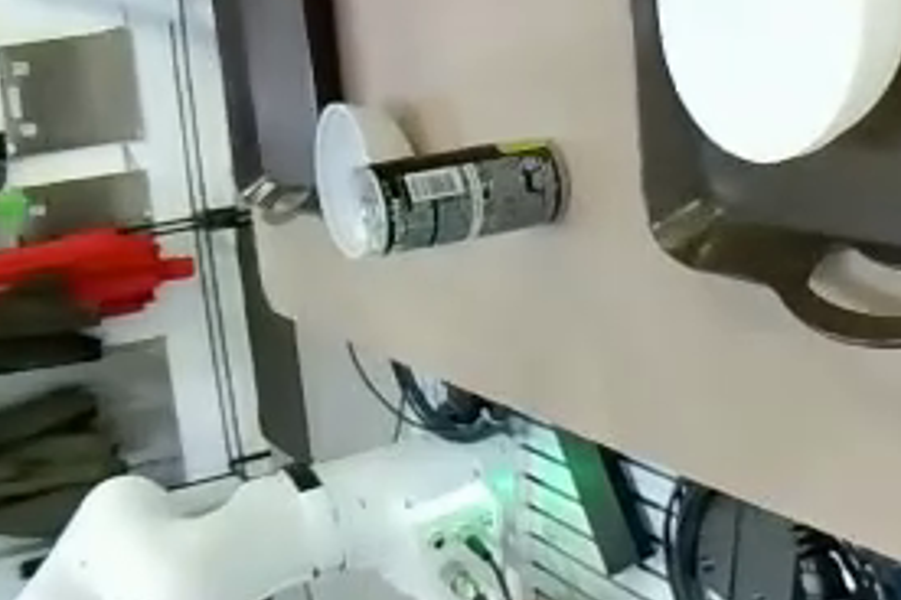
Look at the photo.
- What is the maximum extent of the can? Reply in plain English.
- I'd put the can at 4.5in.
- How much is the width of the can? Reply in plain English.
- Roughly 2.0in.
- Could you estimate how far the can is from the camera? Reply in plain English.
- Around 24.7in.
